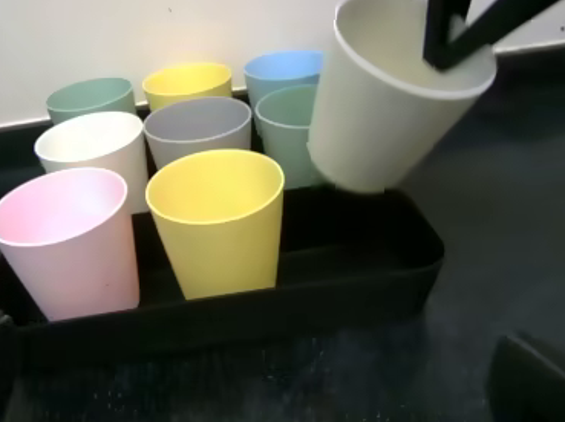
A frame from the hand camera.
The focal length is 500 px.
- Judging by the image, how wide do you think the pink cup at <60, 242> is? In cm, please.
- 6.7cm
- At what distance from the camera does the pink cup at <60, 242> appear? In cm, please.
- 23.6cm
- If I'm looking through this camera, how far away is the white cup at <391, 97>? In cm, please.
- 20.6cm
